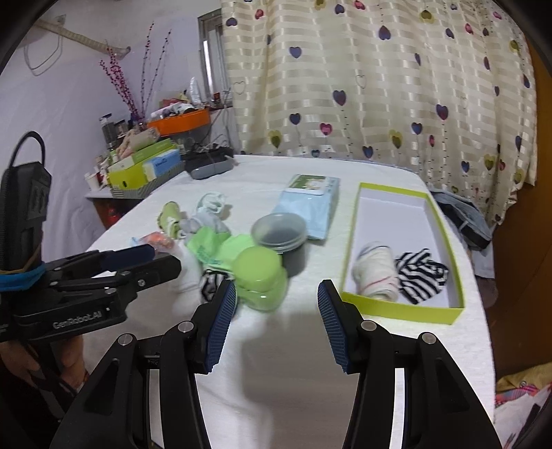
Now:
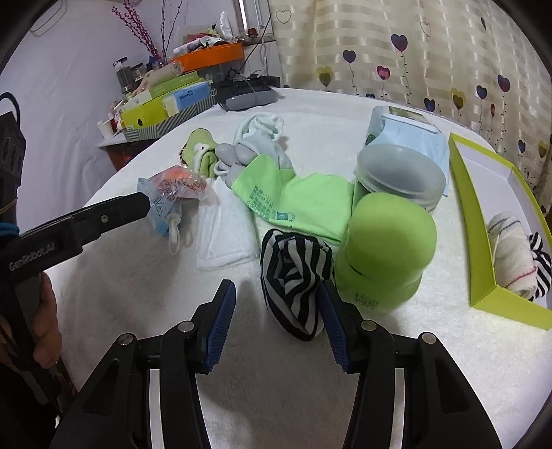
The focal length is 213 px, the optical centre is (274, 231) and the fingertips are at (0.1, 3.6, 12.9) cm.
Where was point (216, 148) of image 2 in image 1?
[179, 221]
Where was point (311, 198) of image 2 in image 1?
[235, 250]
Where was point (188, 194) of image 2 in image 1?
[163, 250]
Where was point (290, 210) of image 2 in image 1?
[221, 258]
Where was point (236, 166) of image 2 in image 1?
[190, 234]
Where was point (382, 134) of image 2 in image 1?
[279, 204]
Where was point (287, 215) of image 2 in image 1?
[218, 261]
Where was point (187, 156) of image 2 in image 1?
[163, 223]
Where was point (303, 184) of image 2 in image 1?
[233, 242]
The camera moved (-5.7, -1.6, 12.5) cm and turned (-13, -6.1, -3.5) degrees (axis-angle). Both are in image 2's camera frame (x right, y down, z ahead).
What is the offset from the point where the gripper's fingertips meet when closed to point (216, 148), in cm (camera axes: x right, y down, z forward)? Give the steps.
Same point in image 1: (179, 221)
Lens distortion: too large to triangulate
Depth ~ 18.1 cm
Right of the camera ~ -5.4 cm
Down from the camera ~ -7.6 cm
Offset = (right, down, depth) - fingertips = (-5.4, -7.6, 18.1) - (0.1, 3.6, 12.9) = (-5.5, -11.2, 5.2) cm
Between the fingers? no
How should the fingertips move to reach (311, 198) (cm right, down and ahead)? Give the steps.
Same point in image 1: (235, 250)
Lens distortion: small
Corrected for the turn = (235, 250) rotated by (13, 6.1, 3.5) degrees = (258, 200)
Disparity in x = 258 - 311 = -53 px
Pixels from centre = 258 - 274 = -16 px
Depth = (focal length * move right - pixels from centre * move ahead) / disparity = (213 * (-5.7) - (-16) * 12.5) / (-53) = (-1214.1 - (-200)) / (-53) = -1014.1 / (-53) = 19.1 cm
Right of the camera ~ 3.4 cm
Down from the camera ~ -3.1 cm
Offset = (right, down, depth) - fingertips = (3.4, -3.1, 19.1) - (0.1, 3.6, 12.9) = (3.3, -6.7, 6.2) cm
Between the fingers? no
